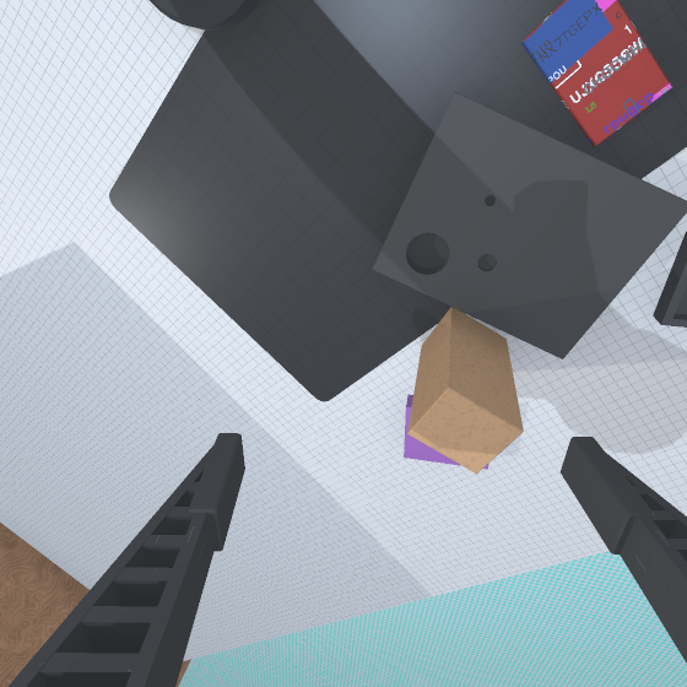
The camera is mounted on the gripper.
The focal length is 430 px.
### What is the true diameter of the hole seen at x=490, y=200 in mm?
7mm

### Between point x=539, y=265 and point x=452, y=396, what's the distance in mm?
118mm

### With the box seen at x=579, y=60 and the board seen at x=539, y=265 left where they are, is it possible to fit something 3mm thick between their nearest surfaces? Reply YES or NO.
YES

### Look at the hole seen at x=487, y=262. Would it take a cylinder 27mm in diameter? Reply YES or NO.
NO

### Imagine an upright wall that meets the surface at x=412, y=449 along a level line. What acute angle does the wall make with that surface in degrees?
90 degrees

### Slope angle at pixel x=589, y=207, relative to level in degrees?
0 degrees

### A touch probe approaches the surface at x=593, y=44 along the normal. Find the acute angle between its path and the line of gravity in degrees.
0 degrees

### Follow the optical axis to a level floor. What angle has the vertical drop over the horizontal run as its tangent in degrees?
58 degrees

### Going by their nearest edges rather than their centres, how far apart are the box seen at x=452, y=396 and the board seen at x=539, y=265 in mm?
6mm

